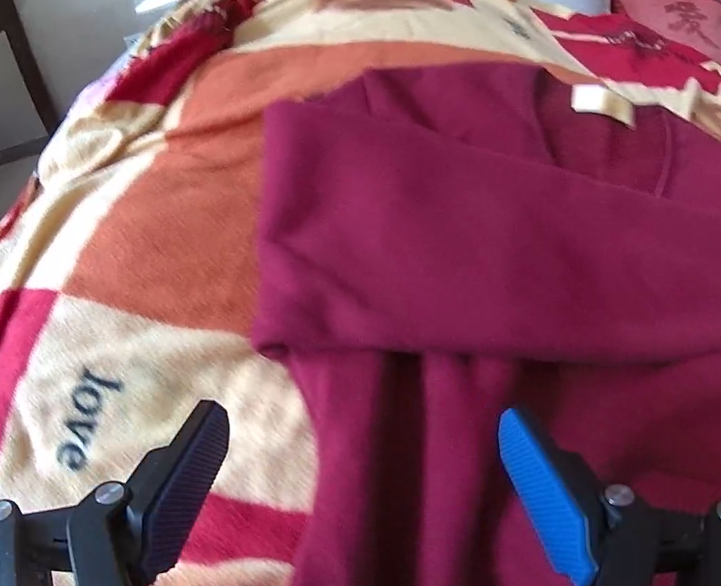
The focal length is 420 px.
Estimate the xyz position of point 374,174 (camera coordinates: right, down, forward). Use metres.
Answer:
(0.007, -0.061, 0.211)

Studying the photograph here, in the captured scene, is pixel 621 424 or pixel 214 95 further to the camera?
pixel 214 95

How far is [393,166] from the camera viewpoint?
0.215 meters

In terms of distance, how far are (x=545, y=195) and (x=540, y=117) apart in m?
0.064

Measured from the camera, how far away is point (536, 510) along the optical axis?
0.082 m

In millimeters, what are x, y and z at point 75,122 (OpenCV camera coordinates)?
(-237, -142, 271)

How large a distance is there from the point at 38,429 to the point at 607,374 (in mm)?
280

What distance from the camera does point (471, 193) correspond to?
211mm

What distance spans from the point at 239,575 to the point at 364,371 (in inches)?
3.97

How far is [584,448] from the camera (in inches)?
5.75

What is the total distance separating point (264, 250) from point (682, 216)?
10.14 inches

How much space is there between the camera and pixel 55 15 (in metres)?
0.946

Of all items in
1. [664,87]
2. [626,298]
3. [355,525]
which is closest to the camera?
[355,525]

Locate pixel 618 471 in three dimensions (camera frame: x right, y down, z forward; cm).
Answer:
(10.6, 7.3, 13.8)

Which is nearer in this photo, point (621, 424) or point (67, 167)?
point (621, 424)

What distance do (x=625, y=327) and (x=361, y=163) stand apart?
0.159 m

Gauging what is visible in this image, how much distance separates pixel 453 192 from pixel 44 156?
34.7 centimetres

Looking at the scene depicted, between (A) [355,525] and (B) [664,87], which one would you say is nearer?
(A) [355,525]

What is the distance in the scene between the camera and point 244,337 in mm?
199

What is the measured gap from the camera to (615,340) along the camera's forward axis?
0.172m

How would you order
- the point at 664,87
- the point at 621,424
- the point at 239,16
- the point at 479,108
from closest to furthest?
the point at 621,424 < the point at 479,108 < the point at 664,87 < the point at 239,16

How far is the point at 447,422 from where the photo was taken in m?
0.159

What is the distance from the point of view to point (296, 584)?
11.5 cm
